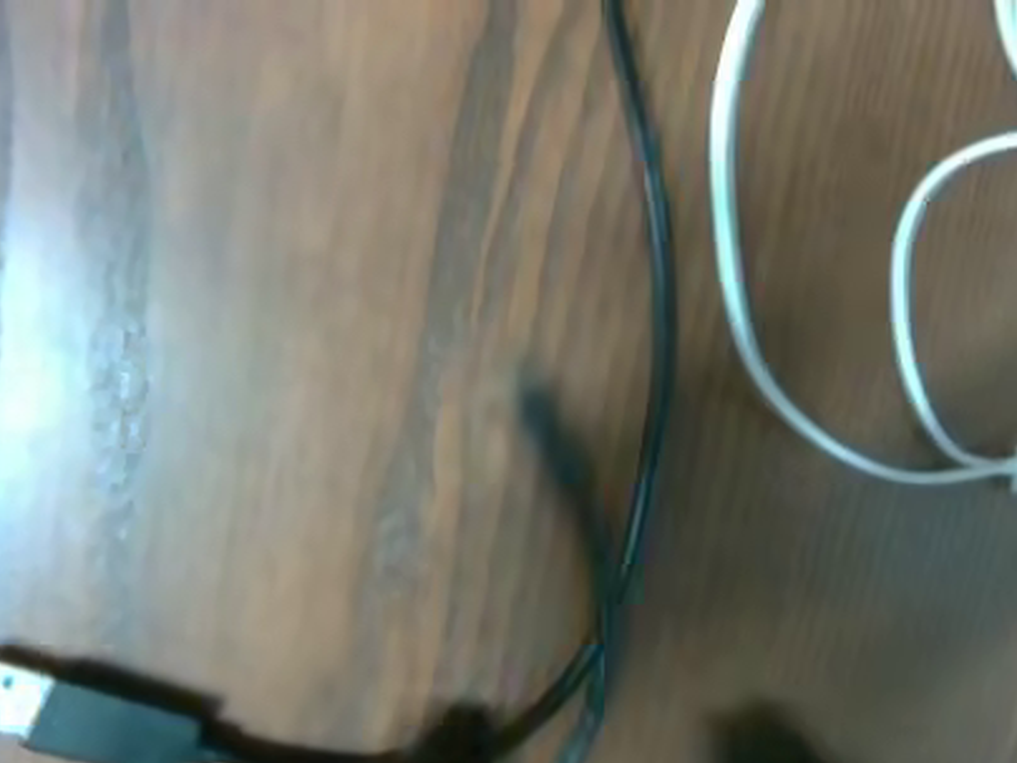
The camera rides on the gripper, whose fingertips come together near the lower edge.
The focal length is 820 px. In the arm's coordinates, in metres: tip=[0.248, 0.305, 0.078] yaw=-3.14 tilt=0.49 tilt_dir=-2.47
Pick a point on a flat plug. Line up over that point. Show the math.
Flat plug: pixel (51, 713)
Where the gripper would land: (447, 551)
Offset right in the picture ≈ -0.074 m
Offset up in the picture ≈ -0.024 m
Picture right, in the arm's axes = (cos(yaw), sin(yaw)) = (cos(-3.14), sin(-3.14)) = (-1.000, -0.002)
Picture up, in the arm's axes = (-sin(yaw), cos(yaw)) = (0.002, -1.000)
Move = offset right × picture right + offset up × picture up = -0.074 × (-1.000, -0.002) + (-0.024) × (0.002, -1.000) = (0.074, 0.024) m
New position = tip + move = (0.248, 0.305) + (0.074, 0.024) = (0.322, 0.329) m
Length of the move = √(0.074² + 0.024²) = 0.078 m
Lined up already (within 0.02 m)? 0.078 ≥ 0.02, so no
